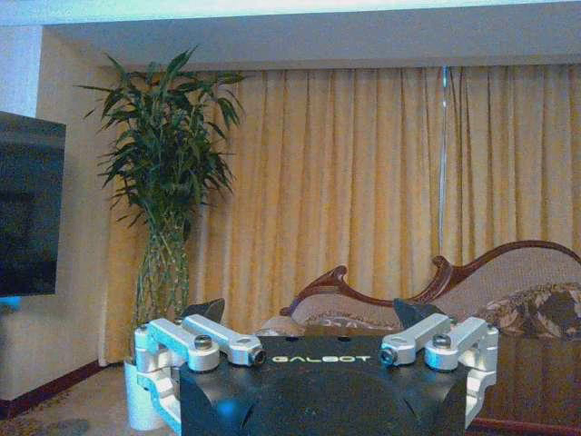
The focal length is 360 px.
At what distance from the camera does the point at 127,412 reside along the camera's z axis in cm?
207.8

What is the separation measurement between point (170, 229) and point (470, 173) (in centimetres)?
208.3

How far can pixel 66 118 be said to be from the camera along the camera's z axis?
7.694 ft

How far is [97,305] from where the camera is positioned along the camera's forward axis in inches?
106.25

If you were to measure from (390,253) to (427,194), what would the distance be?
19.39 inches

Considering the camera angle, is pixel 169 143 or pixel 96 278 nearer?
pixel 169 143

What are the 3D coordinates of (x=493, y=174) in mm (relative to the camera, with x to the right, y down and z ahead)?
(1430, -337, 2531)

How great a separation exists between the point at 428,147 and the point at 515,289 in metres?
1.167

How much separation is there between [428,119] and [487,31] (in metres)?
0.650

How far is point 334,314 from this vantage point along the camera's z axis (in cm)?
183.4

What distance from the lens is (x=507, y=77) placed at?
2570 millimetres

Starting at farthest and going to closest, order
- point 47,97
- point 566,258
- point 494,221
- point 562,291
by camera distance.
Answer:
point 494,221 > point 47,97 > point 566,258 > point 562,291

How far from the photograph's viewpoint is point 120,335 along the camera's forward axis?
275.9 centimetres

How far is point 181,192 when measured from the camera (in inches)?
80.57

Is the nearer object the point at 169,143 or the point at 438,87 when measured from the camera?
the point at 169,143

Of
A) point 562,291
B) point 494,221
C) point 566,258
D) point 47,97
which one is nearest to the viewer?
point 562,291

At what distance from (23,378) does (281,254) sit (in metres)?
1.751

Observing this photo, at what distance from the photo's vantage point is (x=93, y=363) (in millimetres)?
2643

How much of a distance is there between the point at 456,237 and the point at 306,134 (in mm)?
1307

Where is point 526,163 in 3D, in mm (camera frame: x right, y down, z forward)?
(1657, -411, 2507)

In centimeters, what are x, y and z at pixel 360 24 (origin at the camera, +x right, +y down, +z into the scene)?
(38.6, -113.3, 202.7)

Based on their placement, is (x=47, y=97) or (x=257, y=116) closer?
(x=47, y=97)

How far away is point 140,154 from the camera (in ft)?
6.471
